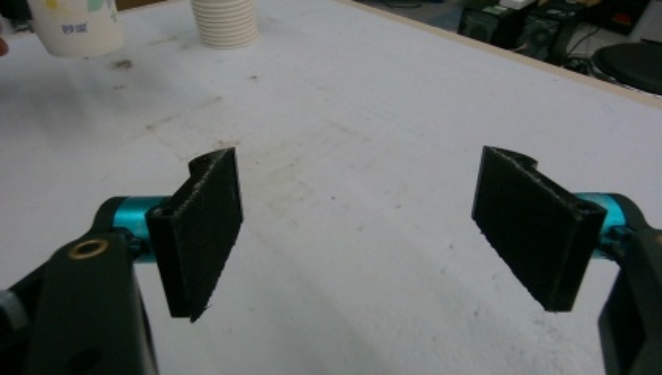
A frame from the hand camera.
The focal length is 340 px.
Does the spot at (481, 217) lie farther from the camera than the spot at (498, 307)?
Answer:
no
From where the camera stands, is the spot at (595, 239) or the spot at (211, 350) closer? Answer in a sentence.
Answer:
The spot at (595, 239) is nearer the lens.
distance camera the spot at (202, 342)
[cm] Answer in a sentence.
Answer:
The camera is 16.4 cm from the spot at (202, 342).
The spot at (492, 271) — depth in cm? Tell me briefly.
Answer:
Maybe 19.3 cm.
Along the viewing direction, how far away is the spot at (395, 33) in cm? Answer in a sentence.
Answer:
That's 44.7 cm.
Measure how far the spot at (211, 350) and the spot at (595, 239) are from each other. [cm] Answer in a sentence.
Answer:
I'd say 16.0 cm.
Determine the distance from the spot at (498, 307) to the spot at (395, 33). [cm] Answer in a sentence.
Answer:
It comes to 37.8 cm.
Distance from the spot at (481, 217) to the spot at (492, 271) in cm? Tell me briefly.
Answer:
9.9 cm or so.
